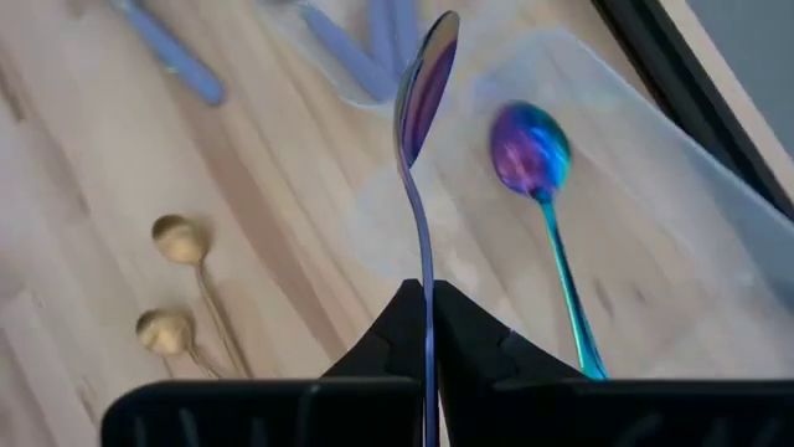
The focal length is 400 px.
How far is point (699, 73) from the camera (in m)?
0.224
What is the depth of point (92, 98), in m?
0.319
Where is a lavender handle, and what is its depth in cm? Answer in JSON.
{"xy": [376, 81], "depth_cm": 25.9}
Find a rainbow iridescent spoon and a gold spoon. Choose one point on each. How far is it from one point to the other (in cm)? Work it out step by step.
Rainbow iridescent spoon: at (426, 76), depth ≈ 13.3 cm
Gold spoon: at (164, 324), depth ≈ 29.6 cm
Gap in the image plane ≈ 21.9 cm
Depth gap = 29.6 - 13.3 = 16.3 cm
Straight-line distance = √(gap in the image plane² + depth gap²) = √(21.9² + 16.3²) = 27.3 cm
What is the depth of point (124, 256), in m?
0.317
